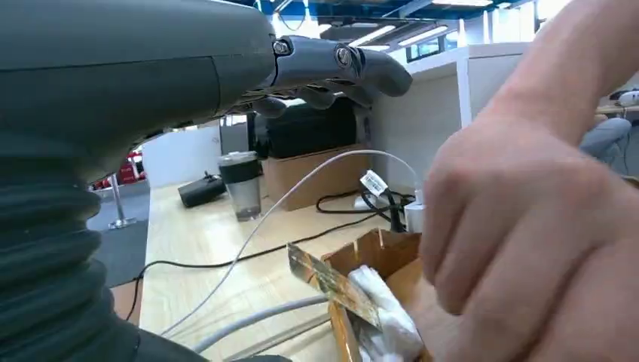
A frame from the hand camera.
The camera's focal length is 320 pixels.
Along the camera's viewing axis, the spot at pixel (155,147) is 53.2 inches out.
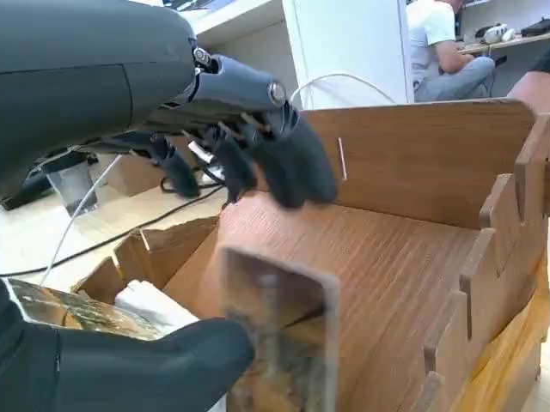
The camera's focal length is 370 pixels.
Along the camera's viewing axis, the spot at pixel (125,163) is 26.3 inches out.
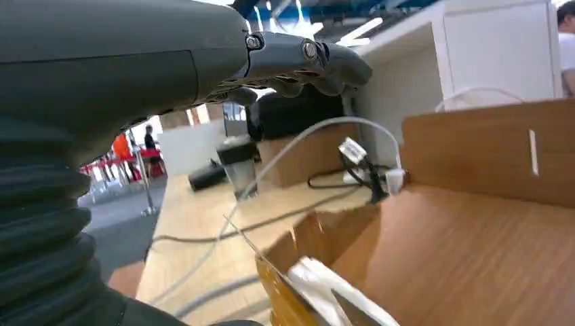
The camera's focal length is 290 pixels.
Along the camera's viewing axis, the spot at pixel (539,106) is 5.9 inches out.
